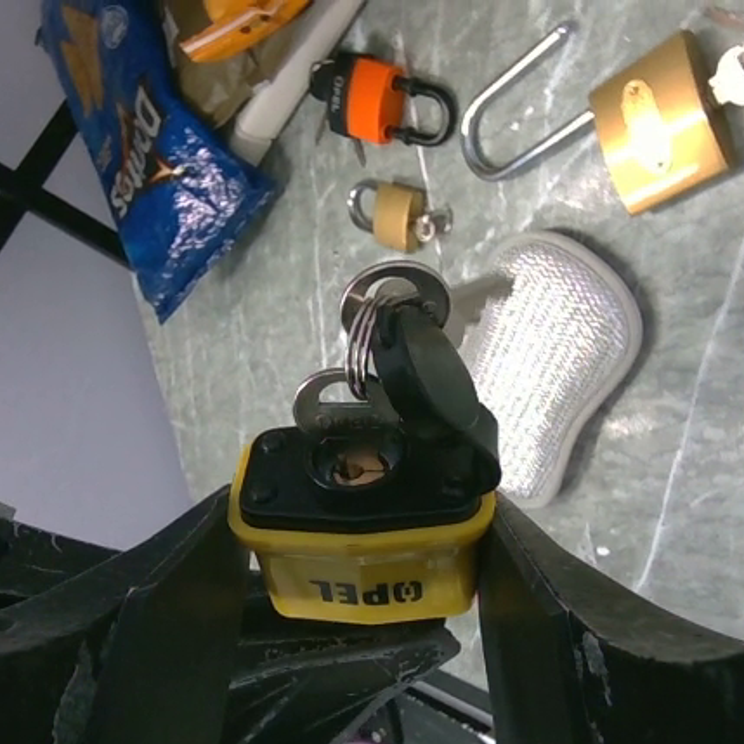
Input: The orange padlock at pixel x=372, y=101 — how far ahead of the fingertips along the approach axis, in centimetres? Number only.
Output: 30
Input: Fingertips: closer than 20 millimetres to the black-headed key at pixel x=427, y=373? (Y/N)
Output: N
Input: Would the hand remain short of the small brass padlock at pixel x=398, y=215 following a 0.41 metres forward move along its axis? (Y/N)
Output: N
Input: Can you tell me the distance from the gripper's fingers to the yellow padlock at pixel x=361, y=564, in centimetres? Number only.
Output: 3
